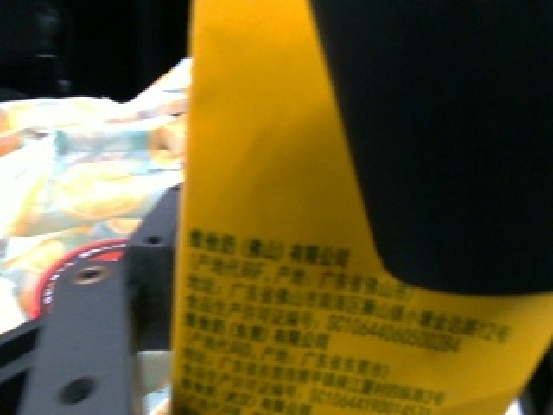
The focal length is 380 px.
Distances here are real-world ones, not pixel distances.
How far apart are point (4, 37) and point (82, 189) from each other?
0.82 metres

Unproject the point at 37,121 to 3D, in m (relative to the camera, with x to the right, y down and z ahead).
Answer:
(-0.123, -0.044, 0.194)

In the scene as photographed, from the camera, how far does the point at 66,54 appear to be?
95.8 cm

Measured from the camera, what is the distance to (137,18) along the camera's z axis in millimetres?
1200

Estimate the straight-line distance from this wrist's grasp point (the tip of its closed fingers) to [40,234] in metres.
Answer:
0.17

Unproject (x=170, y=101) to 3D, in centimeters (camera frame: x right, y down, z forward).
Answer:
(-6.3, -6.3, 22.4)

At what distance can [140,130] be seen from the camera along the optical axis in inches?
9.30

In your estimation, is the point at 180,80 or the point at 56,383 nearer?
the point at 56,383

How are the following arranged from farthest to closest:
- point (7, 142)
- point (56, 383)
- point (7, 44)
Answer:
1. point (7, 44)
2. point (7, 142)
3. point (56, 383)

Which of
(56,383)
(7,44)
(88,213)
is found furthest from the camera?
(7,44)

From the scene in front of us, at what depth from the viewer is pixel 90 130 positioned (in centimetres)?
21.2

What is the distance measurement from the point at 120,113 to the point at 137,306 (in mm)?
159

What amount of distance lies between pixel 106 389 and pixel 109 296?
0.02 metres

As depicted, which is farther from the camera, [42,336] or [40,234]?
[40,234]

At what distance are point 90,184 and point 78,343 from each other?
18.9 centimetres

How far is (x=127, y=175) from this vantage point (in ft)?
0.80

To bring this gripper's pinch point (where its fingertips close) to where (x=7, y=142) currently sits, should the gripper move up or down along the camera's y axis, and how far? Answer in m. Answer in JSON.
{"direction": "up", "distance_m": 0.034}

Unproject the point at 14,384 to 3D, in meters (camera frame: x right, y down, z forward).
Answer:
(-0.046, 0.031, 0.066)

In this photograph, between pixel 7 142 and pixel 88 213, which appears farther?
pixel 88 213

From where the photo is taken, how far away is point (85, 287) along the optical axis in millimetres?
72

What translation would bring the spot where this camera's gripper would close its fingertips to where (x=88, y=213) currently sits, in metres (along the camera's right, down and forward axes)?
(-0.124, 0.002, 0.114)

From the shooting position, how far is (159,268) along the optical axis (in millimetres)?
80

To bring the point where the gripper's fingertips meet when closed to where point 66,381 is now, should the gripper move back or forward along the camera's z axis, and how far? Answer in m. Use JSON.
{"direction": "back", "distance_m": 0.057}

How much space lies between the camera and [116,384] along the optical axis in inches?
2.11

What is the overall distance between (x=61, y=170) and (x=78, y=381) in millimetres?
192

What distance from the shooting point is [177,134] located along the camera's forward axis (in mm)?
249

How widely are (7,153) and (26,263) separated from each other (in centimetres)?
5.6
